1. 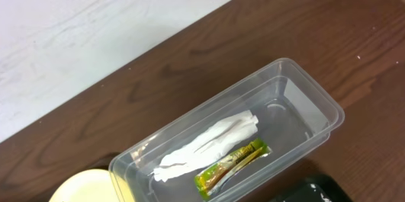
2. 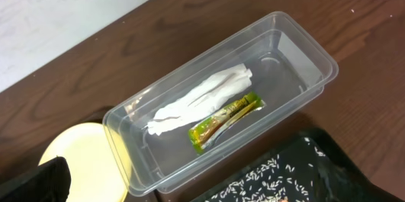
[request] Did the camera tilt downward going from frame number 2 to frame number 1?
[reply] no
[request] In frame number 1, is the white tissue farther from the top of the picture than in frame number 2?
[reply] yes
